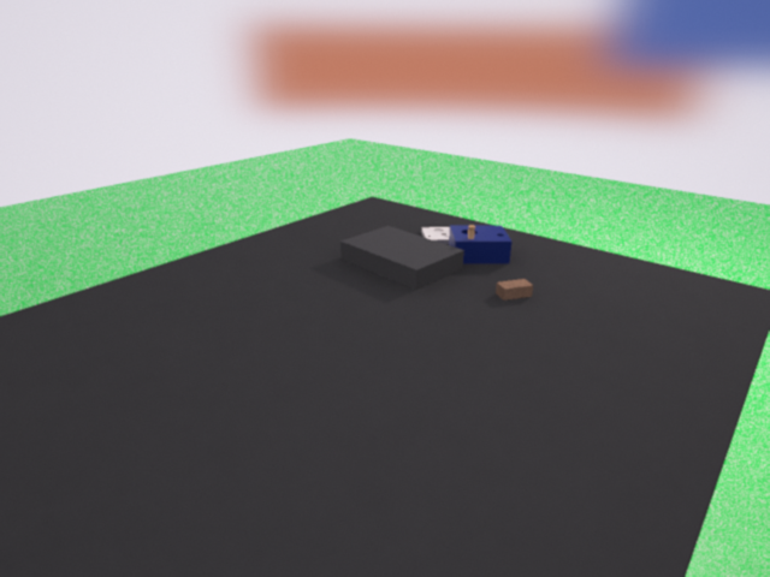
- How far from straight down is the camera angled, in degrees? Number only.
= 65
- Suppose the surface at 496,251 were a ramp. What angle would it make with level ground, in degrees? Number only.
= 90
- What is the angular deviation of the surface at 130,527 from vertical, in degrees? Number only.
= 90
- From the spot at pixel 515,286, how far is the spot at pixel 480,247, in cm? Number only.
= 16.2
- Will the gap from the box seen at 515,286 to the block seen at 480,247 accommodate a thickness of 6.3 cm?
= Yes.
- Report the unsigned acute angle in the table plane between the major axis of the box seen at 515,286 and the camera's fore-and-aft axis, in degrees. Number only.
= 73
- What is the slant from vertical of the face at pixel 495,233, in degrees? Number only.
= 90
